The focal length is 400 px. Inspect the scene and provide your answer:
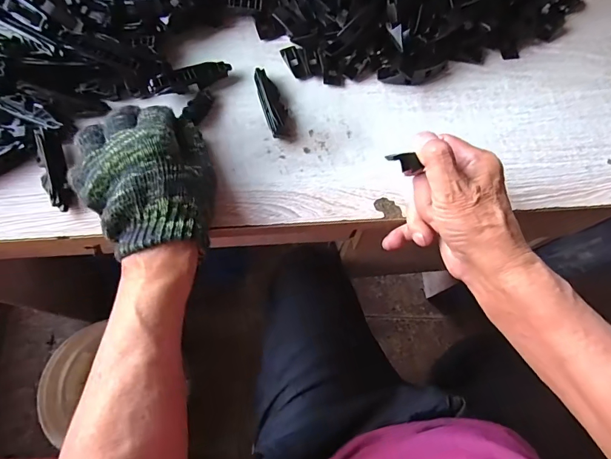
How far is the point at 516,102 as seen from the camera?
422 mm

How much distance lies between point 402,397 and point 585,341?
0.778 ft

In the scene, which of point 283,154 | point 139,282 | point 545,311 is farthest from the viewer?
point 283,154

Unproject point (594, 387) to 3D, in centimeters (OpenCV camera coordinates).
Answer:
(19.3, 10.5, 26.6)

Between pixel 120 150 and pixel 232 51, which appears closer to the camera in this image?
pixel 120 150

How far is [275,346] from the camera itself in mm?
555

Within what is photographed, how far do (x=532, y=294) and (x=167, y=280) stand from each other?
0.874 ft

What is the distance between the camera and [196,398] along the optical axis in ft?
3.785

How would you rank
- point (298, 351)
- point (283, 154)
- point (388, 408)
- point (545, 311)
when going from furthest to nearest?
point (298, 351) > point (388, 408) > point (283, 154) > point (545, 311)

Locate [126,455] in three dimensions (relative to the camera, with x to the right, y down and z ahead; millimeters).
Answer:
(-124, 156, 277)

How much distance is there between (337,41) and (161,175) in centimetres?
24.0

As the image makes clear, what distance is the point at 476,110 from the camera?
418 millimetres

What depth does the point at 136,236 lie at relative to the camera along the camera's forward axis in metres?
0.310

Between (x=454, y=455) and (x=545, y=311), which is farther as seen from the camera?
(x=454, y=455)

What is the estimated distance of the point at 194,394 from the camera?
115.3 cm

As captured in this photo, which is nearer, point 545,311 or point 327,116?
point 545,311

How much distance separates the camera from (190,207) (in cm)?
31.8

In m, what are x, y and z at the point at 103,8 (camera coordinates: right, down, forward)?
(-0.199, -0.217, 0.394)

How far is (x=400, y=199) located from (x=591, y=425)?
0.738 feet

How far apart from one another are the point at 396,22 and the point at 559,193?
0.783 feet

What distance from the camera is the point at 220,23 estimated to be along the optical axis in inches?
17.17

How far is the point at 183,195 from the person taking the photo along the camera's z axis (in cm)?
31.7

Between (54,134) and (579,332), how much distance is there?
45.8cm
